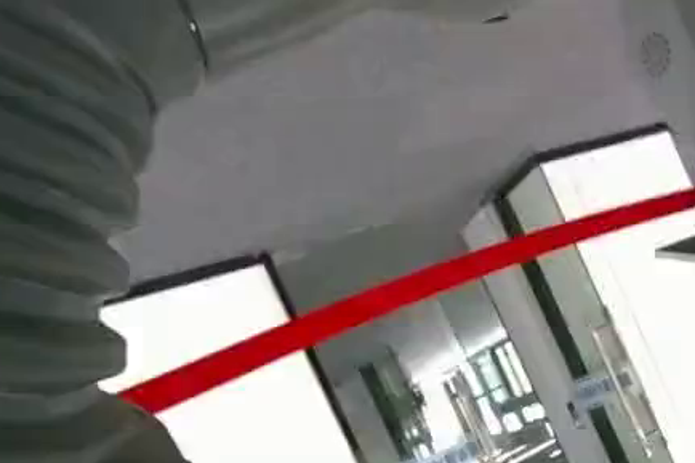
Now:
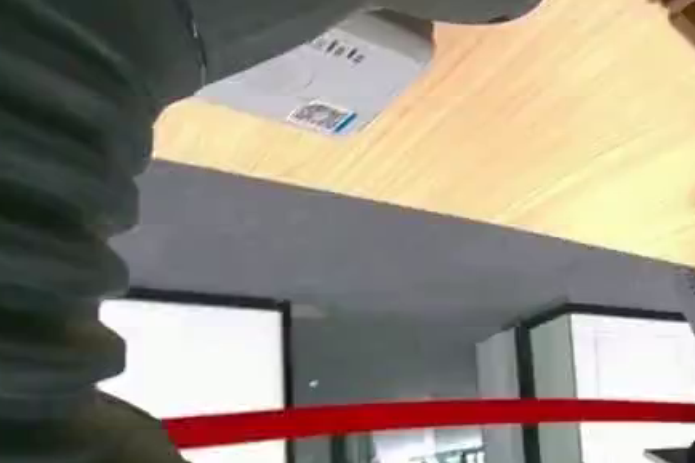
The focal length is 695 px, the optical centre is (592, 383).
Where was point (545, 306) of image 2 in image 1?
[514, 166]
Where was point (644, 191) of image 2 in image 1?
out of view
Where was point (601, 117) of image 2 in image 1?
out of view
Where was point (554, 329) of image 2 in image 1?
[530, 185]
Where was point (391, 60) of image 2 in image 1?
out of view
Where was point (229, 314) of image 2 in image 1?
[220, 281]
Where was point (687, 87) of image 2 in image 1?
out of view
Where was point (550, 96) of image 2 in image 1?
out of view
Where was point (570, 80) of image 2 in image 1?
out of view
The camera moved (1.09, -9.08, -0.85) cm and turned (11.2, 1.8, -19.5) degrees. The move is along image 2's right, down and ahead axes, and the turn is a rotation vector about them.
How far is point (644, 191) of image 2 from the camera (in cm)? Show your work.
Match in image 1: out of view, so can't triangulate
Depth ≈ 49.2 cm
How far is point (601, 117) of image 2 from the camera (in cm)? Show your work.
Match in image 1: out of view, so can't triangulate
Depth ≈ 38.6 cm
